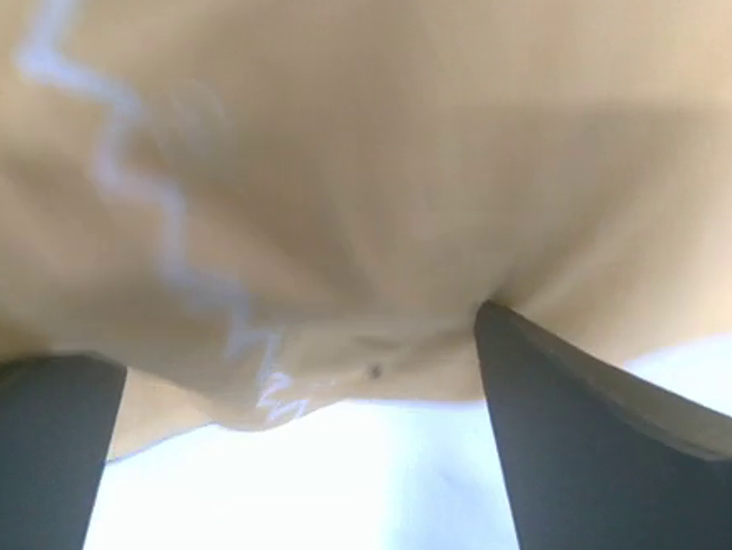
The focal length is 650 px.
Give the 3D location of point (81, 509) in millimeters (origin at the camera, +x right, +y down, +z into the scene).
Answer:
(-52, 43, 117)

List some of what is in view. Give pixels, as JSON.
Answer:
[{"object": "yellow fabric", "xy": [351, 89]}]

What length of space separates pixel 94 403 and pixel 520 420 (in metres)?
0.081

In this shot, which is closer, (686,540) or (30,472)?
(686,540)

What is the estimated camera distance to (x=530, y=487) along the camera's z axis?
4.77 inches

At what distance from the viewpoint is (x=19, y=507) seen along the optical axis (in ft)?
0.301

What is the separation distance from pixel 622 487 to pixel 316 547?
11.84 inches

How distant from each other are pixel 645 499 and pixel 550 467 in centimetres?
3.0

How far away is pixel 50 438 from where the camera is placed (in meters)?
0.103

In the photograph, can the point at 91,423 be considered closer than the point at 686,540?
No

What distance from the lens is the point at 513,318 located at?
13.8 centimetres

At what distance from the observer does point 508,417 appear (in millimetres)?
132

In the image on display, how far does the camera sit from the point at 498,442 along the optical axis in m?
0.141

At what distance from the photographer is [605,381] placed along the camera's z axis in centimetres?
10.3

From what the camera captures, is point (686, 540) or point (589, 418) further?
point (589, 418)

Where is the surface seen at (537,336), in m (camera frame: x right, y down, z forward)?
(0.031, 0.011, 0.124)

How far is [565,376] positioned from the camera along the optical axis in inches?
4.15

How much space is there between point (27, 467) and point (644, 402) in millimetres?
90
